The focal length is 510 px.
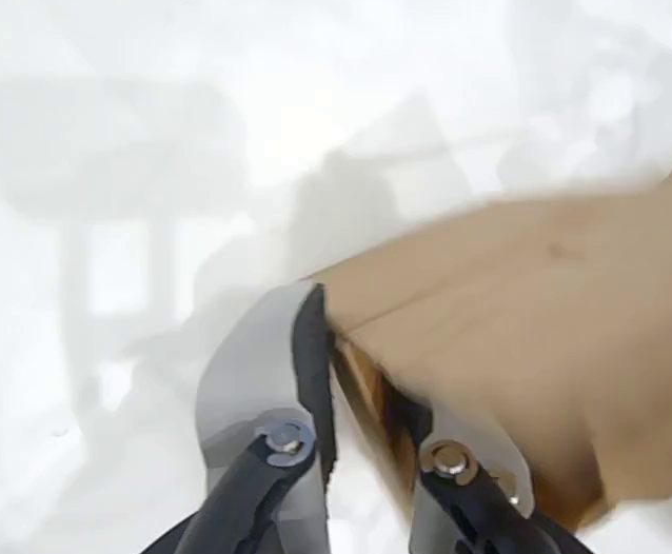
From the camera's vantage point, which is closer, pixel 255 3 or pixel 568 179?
pixel 255 3

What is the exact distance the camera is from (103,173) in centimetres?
15.9

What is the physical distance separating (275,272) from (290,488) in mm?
101

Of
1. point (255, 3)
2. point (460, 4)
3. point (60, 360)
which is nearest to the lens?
point (60, 360)

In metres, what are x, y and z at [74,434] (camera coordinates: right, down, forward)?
(-0.082, 0.049, 0.155)

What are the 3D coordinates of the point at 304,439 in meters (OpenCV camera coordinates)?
(-0.006, 0.030, 0.090)

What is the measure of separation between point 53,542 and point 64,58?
0.147 metres

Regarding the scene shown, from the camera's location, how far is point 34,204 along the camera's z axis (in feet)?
0.500

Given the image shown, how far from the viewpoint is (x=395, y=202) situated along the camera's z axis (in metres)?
0.191

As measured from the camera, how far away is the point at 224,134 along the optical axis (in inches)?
6.72

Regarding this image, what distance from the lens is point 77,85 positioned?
157 mm

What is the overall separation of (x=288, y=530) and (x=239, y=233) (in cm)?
10.8

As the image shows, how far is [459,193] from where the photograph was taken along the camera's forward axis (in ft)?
0.659

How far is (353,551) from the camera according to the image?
186 millimetres

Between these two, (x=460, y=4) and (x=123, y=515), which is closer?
(x=123, y=515)

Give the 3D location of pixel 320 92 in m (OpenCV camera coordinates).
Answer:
(-0.005, -0.063, 0.182)

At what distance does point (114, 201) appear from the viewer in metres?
0.160

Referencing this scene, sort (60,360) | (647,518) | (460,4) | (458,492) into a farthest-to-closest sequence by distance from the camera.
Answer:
(647,518)
(460,4)
(60,360)
(458,492)

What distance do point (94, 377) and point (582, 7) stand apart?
0.793 feet

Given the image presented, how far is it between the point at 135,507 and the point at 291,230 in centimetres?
10.6

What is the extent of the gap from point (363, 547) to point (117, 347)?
11.9 centimetres

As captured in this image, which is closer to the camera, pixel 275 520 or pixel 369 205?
pixel 275 520

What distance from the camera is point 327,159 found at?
0.598ft
